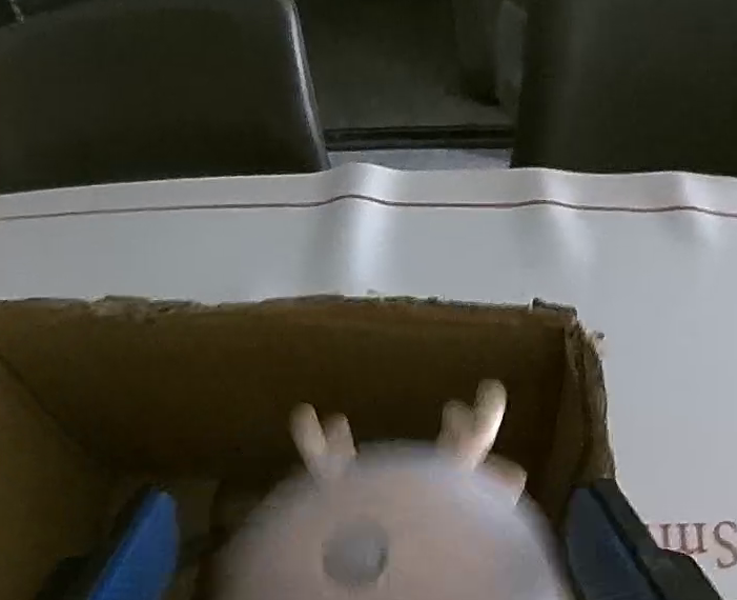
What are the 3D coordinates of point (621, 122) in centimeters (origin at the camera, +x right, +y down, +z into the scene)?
(23.4, -16.5, 55.3)

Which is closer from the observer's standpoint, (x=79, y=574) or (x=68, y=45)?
(x=79, y=574)

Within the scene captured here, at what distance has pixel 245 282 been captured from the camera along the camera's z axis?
1.345 feet

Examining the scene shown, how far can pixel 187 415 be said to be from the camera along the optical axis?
25.3 centimetres

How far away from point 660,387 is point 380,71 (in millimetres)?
1629

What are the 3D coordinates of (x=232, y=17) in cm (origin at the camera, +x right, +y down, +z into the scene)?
(-10.2, -21.4, 45.1)

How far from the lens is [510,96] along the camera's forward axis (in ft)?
5.15

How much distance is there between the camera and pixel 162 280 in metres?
0.42

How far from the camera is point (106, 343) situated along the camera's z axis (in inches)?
8.44

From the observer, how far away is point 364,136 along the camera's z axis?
1.62 metres

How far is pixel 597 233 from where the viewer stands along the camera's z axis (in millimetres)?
392

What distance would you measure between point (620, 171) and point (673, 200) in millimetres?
188

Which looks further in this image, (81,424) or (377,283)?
(377,283)

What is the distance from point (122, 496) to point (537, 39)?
19.82 inches

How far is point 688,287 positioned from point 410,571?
1.077 ft

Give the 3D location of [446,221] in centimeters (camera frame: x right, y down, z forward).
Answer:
(5.0, -5.1, 41.6)

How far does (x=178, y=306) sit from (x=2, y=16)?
1637 mm

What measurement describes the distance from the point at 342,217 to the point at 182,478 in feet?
0.66

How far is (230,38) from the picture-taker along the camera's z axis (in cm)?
45.9

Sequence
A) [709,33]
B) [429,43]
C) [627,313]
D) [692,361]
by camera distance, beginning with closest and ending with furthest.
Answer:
[692,361] < [627,313] < [709,33] < [429,43]

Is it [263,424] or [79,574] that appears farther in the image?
[263,424]

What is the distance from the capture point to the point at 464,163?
1.53 metres

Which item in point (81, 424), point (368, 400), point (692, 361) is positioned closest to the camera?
point (368, 400)
